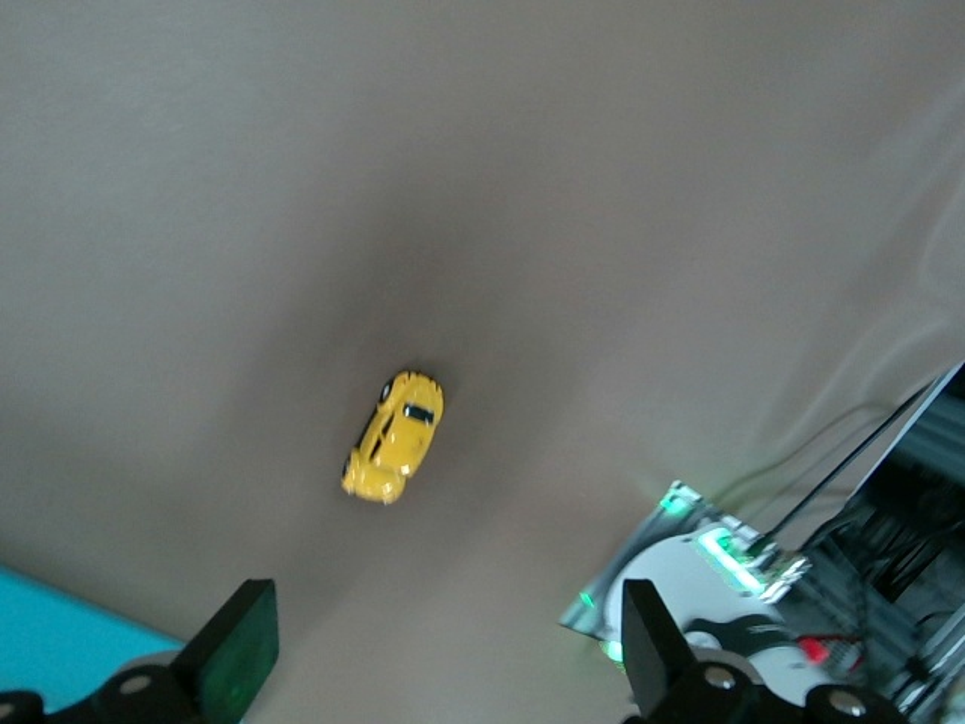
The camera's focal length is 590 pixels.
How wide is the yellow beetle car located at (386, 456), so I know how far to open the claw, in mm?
My estimate is 48 millimetres.
